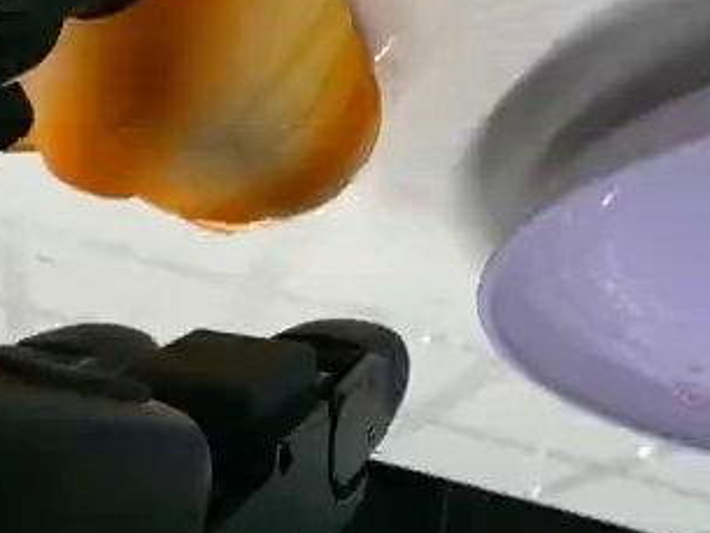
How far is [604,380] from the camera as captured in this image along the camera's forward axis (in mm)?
268

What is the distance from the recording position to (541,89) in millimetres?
190

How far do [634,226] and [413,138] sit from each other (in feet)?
0.18

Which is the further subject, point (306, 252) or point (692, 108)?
point (306, 252)

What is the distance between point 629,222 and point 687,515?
0.28 m

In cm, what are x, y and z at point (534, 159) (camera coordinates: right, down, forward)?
(4.0, -2.5, 21.3)

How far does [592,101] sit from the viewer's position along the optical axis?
0.19 meters

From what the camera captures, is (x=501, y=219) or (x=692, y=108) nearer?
(x=692, y=108)

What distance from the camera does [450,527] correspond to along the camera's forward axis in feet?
2.77

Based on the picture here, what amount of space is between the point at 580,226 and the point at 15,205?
0.563 feet

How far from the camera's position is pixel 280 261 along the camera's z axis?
0.28 meters

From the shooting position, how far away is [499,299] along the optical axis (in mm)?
218

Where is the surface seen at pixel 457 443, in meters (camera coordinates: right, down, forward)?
(0.043, 0.076, 0.414)

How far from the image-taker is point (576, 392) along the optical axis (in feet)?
0.86

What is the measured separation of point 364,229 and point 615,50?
96 millimetres

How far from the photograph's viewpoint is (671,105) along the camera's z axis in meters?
0.16

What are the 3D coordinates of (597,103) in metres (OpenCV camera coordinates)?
(0.048, -0.033, 0.191)

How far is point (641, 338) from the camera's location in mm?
262

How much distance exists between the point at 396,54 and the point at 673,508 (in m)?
0.32

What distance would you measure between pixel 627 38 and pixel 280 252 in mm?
132
